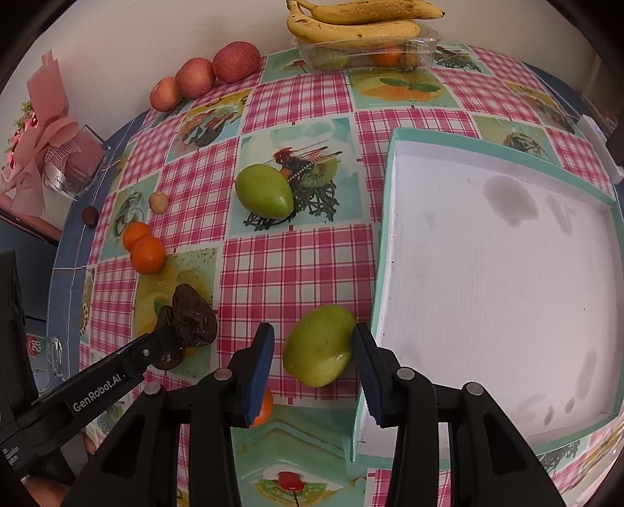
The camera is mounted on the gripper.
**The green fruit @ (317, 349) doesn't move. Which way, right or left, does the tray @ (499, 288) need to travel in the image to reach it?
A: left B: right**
A

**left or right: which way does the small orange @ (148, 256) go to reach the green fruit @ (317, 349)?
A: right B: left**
A

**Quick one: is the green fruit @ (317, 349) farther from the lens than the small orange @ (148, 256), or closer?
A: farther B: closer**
B

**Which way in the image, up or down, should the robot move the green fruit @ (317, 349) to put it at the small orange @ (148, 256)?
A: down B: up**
B

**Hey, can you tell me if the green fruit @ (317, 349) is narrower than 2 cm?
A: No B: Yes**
A

